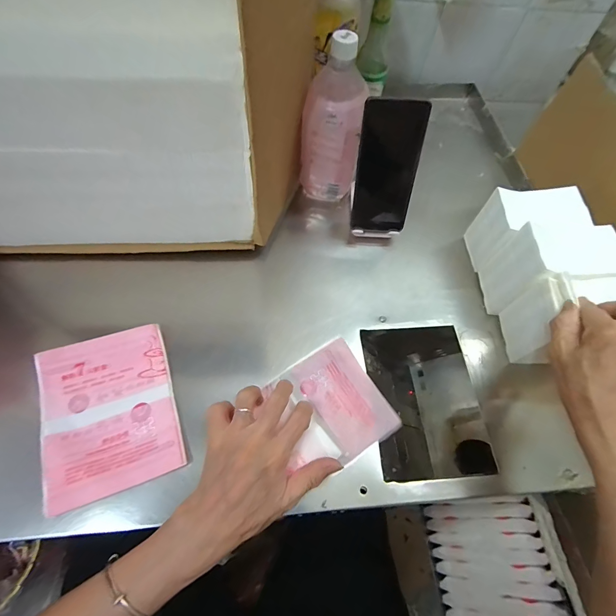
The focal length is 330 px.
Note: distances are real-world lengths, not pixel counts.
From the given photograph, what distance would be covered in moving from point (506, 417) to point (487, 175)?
0.41 metres

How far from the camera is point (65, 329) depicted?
52.8 cm

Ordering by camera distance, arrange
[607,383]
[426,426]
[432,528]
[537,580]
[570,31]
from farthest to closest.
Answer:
[570,31] → [426,426] → [432,528] → [537,580] → [607,383]

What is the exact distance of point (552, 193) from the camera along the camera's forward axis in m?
0.41

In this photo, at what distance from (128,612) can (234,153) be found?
0.41 meters

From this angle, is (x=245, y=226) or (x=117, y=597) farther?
(x=245, y=226)

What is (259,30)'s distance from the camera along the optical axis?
259 mm

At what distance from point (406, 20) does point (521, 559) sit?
31.18 inches

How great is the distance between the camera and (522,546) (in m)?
0.34

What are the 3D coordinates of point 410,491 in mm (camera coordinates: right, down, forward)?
(105, 188, 331)

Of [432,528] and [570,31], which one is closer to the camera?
[432,528]

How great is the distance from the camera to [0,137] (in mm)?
290

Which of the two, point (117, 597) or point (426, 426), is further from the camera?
point (426, 426)

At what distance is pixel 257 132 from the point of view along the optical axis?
12.66 inches

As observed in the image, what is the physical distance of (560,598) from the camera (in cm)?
31.4

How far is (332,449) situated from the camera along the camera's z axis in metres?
0.33

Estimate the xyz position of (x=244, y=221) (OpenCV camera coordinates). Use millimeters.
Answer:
(-81, -111, 424)

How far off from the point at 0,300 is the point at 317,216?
44.2 centimetres

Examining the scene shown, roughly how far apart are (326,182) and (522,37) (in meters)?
0.49

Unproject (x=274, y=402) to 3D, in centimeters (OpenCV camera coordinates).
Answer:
(-3.2, 9.3, 32.0)

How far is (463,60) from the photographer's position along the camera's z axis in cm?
62.7

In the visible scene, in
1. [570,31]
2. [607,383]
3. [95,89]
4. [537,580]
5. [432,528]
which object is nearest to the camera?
[607,383]

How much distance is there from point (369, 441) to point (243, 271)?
1.024ft
